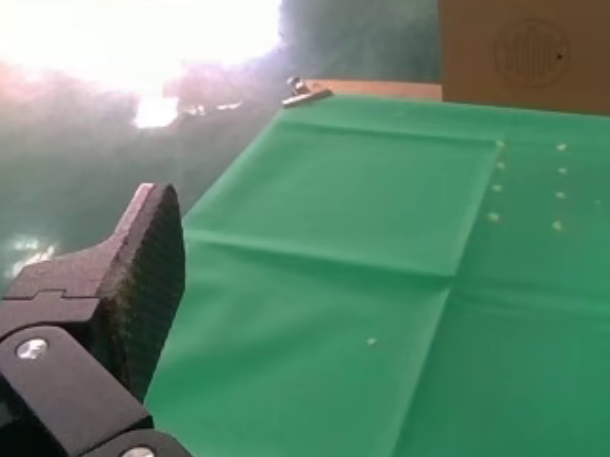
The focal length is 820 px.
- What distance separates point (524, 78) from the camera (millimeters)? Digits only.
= 1733
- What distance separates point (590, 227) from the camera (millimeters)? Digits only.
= 875
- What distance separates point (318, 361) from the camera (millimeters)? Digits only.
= 747
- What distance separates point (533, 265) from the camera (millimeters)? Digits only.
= 833
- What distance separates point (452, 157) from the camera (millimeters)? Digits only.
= 995
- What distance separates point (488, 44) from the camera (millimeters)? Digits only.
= 1706
